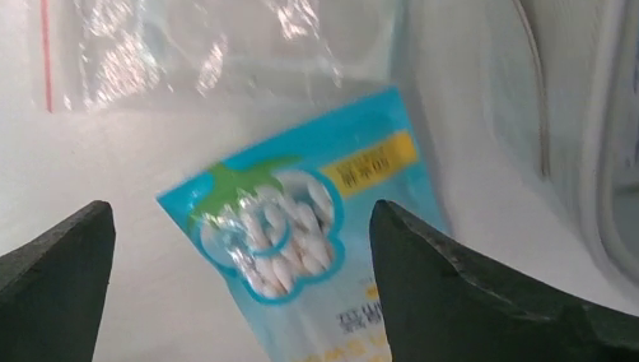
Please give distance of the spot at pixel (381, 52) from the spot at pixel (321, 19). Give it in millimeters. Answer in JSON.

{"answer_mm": 23}

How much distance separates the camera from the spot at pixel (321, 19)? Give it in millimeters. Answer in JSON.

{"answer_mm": 183}

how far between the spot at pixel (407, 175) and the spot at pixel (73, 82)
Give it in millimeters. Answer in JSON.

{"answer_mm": 128}

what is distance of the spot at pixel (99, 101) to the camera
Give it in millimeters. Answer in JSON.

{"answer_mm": 194}

